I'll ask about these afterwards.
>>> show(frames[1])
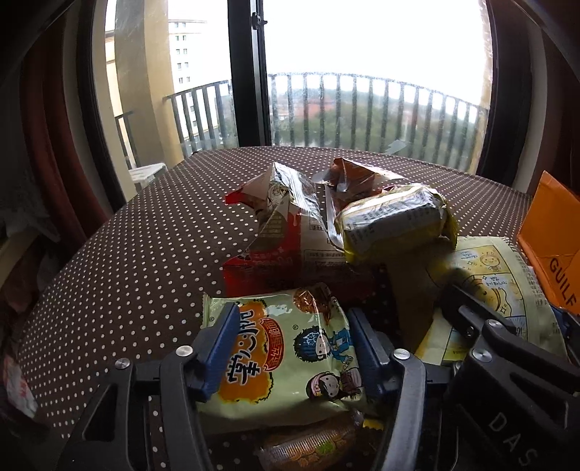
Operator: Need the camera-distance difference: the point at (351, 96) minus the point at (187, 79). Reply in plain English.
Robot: About -92.3 centimetres.
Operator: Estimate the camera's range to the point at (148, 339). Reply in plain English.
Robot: Roughly 13.4 centimetres.
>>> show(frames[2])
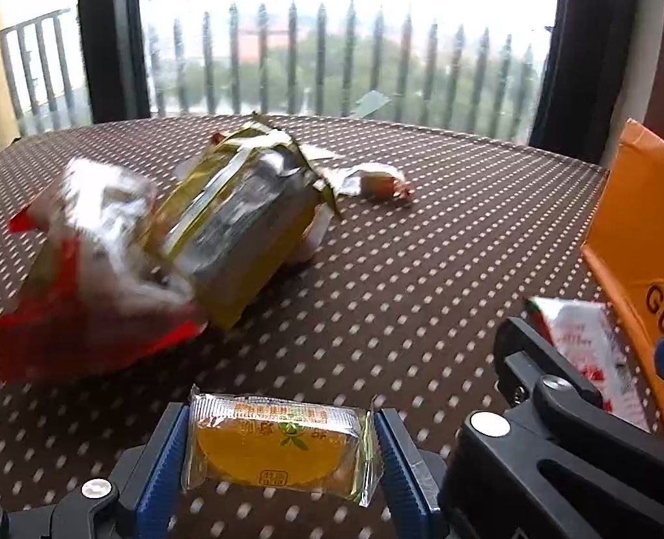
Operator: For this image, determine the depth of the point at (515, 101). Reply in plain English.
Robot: I'd say 62.3 centimetres.
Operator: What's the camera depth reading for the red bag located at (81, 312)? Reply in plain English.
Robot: I'd say 13.4 centimetres.
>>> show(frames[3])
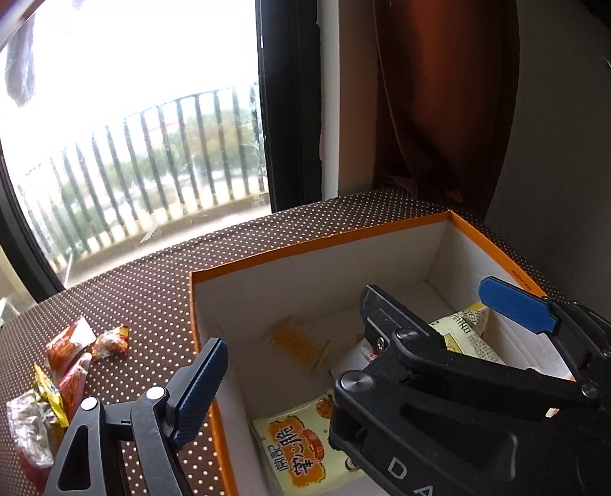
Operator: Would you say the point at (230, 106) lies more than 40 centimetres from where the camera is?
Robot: yes
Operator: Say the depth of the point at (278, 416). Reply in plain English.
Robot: The point at (278, 416) sits about 19.2 centimetres away.
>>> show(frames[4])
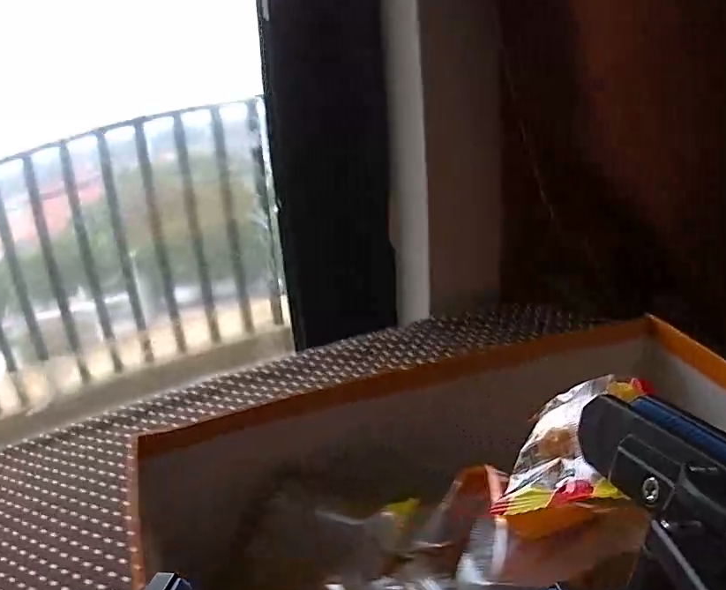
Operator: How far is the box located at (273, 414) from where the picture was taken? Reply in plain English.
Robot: Looks like 24.0 centimetres.
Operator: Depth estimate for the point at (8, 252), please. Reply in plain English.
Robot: Close to 53.5 centimetres.
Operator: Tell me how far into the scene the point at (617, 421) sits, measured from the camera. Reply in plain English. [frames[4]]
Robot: Approximately 11.9 centimetres.
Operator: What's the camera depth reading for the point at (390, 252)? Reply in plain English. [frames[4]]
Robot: That's 64.2 centimetres.
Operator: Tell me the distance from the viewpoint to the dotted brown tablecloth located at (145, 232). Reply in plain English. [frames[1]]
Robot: 23.8 centimetres, roughly.
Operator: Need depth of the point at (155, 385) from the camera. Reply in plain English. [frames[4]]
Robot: I'd estimate 66.9 centimetres.
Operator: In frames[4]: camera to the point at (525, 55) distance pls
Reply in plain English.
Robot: Depth: 45.4 centimetres.
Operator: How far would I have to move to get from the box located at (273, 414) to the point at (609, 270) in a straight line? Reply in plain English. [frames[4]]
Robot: Just about 41.4 centimetres.
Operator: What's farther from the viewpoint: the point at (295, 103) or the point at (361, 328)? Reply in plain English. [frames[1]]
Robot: The farther one is the point at (295, 103).
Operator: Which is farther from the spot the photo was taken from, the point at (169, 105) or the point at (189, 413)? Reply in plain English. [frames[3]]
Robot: The point at (169, 105) is more distant.
